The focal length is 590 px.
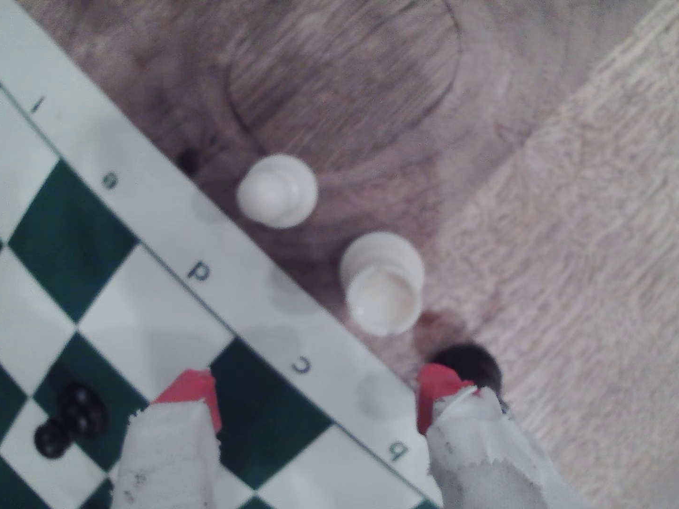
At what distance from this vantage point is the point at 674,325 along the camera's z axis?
0.151 metres

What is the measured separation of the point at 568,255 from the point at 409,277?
5.7 centimetres

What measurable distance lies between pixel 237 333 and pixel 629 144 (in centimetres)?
12.2

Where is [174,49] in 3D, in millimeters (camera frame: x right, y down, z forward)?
(-46, -57, 147)

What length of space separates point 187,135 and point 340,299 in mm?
61

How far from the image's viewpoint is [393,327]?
0.123 meters

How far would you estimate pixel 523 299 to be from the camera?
153mm

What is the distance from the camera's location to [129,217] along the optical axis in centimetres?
15.4

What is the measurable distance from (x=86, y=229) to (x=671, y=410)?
7.50 inches

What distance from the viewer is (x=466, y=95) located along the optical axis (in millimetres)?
145

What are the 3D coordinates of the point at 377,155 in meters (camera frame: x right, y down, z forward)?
(0.010, -0.026, 0.149)

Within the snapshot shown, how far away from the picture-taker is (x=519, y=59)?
0.143 meters

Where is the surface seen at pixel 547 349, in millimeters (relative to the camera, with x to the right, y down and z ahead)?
(58, 27, 154)

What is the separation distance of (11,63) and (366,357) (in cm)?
14.7

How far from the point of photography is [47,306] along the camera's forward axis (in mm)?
160

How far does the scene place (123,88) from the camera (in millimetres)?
149

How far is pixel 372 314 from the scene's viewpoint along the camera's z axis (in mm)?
123

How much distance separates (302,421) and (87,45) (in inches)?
5.09
